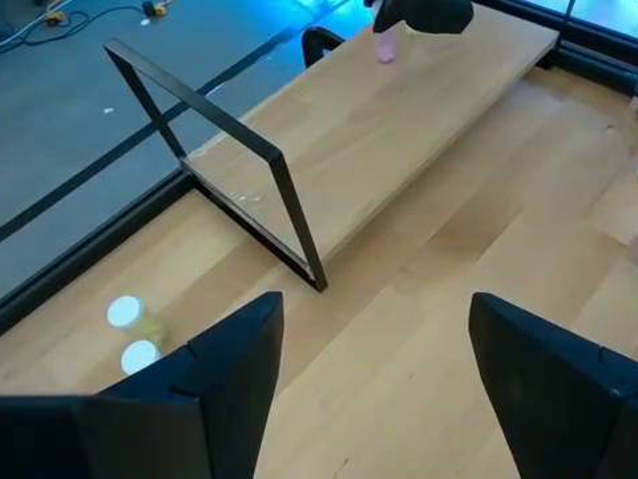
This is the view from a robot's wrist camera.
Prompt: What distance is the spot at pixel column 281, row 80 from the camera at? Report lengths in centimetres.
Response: I'd estimate 194.7 cm.

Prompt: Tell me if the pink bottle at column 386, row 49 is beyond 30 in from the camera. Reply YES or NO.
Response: NO

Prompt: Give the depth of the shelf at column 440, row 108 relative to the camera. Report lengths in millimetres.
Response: Somewhere near 444 mm.

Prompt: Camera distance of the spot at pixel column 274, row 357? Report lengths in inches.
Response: About 3.9 in.

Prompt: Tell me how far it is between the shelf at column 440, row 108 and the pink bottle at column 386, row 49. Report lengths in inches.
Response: roughly 4.0 in

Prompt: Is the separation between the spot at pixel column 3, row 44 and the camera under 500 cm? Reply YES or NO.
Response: YES

